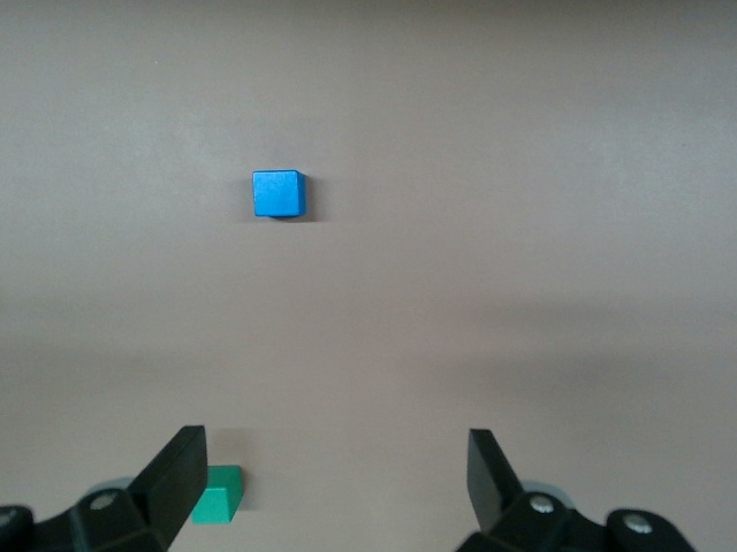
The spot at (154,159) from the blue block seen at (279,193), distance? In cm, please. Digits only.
17.1
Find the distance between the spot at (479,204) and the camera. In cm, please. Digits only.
52.8
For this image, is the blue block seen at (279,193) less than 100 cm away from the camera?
yes
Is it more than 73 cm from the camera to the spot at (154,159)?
no
